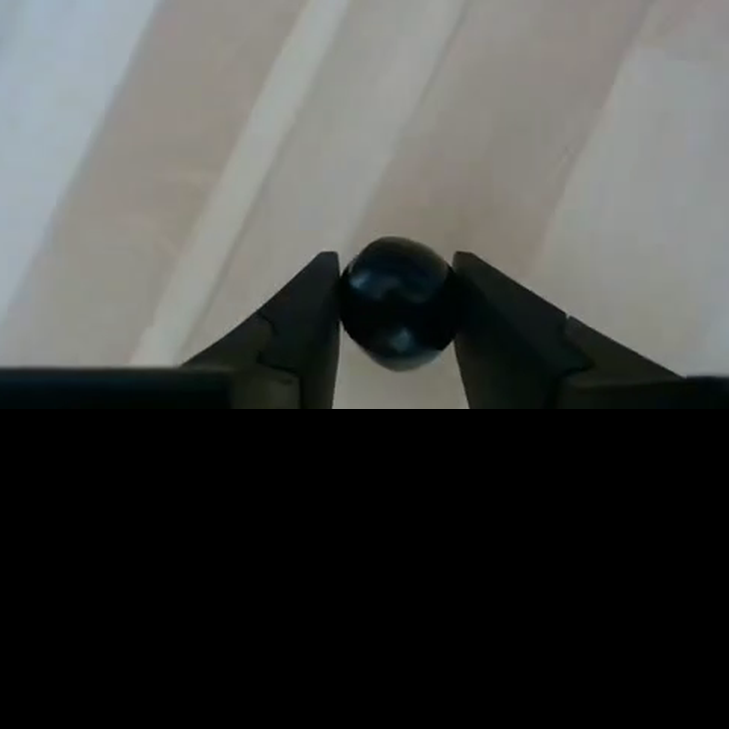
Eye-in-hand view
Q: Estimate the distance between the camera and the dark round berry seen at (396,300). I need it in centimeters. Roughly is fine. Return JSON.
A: {"result_cm": 9}
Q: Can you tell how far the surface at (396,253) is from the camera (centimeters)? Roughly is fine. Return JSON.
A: {"result_cm": 9}
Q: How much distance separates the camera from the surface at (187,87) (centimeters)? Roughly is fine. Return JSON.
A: {"result_cm": 15}
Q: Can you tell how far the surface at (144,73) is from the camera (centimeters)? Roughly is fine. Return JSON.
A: {"result_cm": 15}
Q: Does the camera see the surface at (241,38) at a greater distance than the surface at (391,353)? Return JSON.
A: {"result": true}
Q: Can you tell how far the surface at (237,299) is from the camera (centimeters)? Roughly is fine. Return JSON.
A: {"result_cm": 15}
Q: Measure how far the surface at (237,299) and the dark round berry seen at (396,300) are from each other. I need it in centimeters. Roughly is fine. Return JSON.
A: {"result_cm": 7}
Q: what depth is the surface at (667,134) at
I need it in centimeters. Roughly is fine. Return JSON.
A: {"result_cm": 13}
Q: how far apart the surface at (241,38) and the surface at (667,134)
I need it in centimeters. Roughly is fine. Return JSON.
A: {"result_cm": 13}
